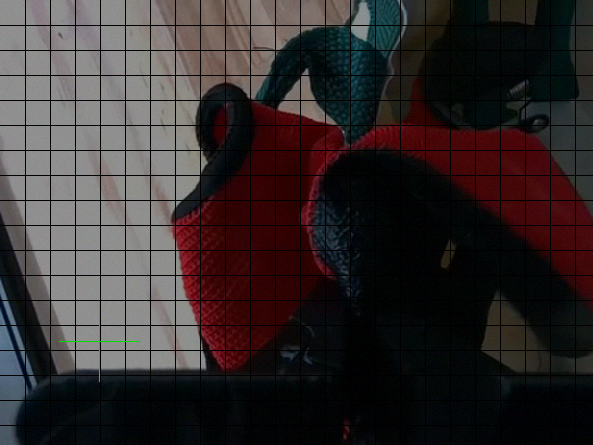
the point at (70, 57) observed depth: 387 mm
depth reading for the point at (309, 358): 61 mm
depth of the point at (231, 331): 107 mm
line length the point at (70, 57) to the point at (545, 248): 435 mm
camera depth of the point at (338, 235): 83 mm
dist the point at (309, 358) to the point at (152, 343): 319 mm
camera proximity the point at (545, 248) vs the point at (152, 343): the point at (545, 248)
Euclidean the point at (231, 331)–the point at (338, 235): 44 mm
